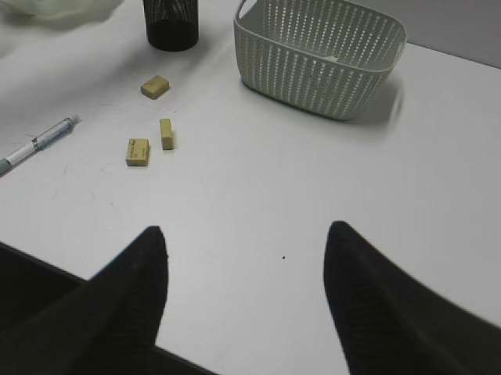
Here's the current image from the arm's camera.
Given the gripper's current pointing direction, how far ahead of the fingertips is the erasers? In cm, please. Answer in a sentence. Measured along the approach axis, the fingertips are short of the erasers by 40 cm.
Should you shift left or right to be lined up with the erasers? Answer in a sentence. Relative to the end effector, the erasers falls on the left.
